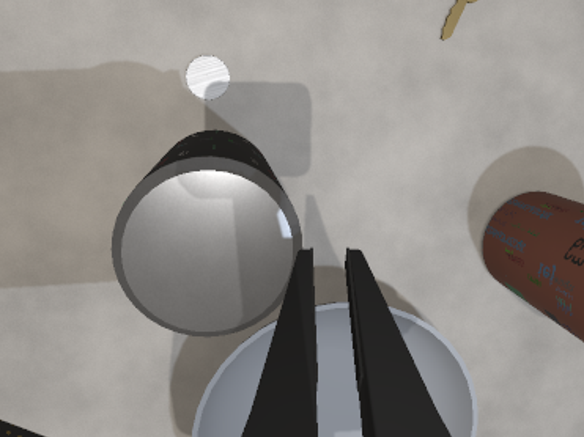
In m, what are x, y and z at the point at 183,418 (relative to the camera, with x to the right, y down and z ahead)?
(-0.069, 0.127, 0.324)

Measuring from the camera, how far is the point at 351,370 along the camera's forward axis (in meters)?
0.33

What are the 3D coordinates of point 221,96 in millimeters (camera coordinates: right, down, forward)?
(-40, -68, 277)

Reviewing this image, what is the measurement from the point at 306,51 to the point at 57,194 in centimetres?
16.0

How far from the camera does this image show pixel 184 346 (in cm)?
31.2

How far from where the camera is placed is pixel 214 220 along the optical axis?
16.9cm

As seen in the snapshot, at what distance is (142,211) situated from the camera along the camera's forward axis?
0.17 metres

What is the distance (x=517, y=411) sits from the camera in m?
0.36

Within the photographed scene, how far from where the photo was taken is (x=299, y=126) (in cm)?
28.7

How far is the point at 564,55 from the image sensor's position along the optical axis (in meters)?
0.30

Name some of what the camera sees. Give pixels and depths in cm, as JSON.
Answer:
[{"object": "coin", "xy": [208, 77], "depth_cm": 27.1}, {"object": "can", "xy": [206, 238], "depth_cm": 17.1}]

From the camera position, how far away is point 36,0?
0.25 metres
